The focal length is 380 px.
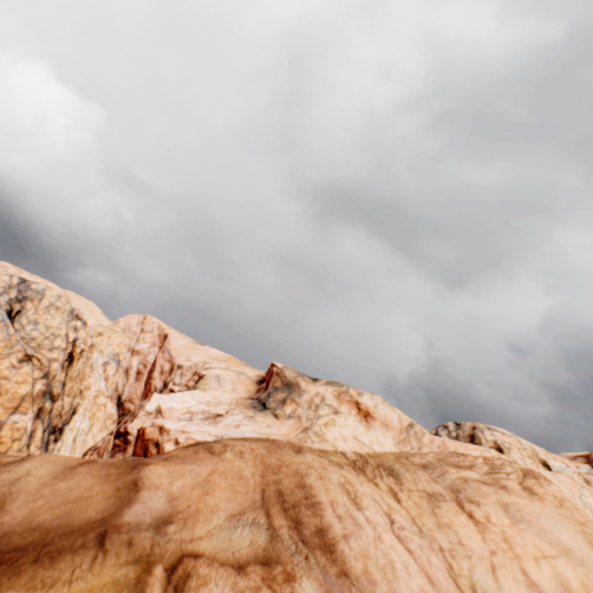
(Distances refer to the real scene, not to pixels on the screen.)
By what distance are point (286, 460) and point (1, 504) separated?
4.58m

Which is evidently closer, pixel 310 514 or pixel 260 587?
pixel 260 587

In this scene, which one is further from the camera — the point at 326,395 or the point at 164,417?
the point at 326,395

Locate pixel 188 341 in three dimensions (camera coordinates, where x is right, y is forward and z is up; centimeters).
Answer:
(-1402, 4819, -590)

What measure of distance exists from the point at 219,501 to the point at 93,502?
5.93 ft

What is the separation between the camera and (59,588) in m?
3.84

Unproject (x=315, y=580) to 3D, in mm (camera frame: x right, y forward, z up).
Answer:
(222, 4829, -3500)

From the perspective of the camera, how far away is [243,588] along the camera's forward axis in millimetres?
4570

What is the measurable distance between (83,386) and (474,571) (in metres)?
39.8

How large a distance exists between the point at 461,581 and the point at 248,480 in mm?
3622

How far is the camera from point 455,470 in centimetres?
975

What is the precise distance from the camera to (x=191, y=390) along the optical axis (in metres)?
38.9

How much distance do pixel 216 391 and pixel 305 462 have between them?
32.8 m

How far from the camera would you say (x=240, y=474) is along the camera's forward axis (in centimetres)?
642

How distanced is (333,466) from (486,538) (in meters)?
3.06

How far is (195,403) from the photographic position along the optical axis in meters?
35.7

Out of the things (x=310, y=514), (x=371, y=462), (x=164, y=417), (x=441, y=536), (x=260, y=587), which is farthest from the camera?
(x=164, y=417)

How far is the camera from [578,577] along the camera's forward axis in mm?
6939

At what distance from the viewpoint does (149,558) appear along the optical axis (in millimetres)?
4432

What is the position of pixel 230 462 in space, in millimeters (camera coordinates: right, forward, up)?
(-1186, 6794, -2953)

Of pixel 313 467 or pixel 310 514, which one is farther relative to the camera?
pixel 313 467

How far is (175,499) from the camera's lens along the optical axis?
514 cm

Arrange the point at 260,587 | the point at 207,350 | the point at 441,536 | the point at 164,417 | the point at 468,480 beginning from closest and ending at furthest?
1. the point at 260,587
2. the point at 441,536
3. the point at 468,480
4. the point at 164,417
5. the point at 207,350
